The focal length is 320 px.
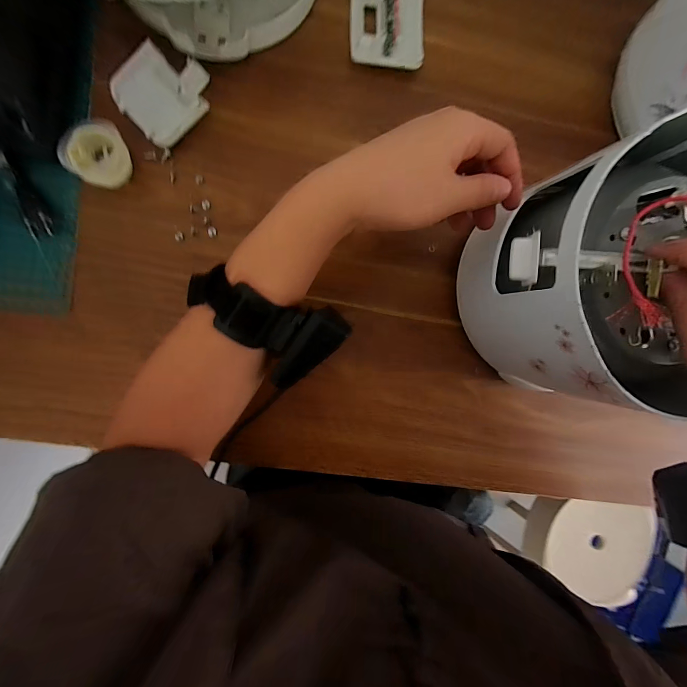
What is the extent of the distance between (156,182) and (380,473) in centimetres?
36.0

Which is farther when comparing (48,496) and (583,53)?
(583,53)

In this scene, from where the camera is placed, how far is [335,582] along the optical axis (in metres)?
0.224

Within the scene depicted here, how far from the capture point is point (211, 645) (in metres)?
0.161

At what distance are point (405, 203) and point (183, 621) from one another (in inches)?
10.25

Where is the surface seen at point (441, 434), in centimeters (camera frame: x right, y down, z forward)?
(10.3, 9.6, 33.7)

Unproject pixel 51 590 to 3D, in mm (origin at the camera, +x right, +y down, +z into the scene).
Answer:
(-152, 129, 166)

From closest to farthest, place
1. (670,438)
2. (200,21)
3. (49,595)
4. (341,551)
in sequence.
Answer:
(49,595) < (341,551) < (200,21) < (670,438)

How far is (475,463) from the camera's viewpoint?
340 millimetres

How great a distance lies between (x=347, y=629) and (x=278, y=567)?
0.064 m

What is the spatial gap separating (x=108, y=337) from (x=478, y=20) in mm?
511

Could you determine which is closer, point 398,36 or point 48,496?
point 48,496

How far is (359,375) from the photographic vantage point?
333 millimetres

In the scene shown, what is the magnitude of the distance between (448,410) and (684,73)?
37.5 centimetres

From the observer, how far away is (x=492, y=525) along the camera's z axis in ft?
3.667

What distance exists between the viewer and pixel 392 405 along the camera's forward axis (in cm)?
33.7

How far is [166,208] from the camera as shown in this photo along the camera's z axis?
29.8cm

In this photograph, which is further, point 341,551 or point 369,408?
point 369,408

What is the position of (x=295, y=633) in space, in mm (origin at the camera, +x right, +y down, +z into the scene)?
(-28, 167, 183)

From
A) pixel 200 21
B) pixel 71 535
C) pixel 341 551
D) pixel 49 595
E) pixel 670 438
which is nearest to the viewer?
pixel 49 595

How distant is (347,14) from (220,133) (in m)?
0.183

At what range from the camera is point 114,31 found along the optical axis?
302 millimetres

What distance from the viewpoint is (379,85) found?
1.091ft
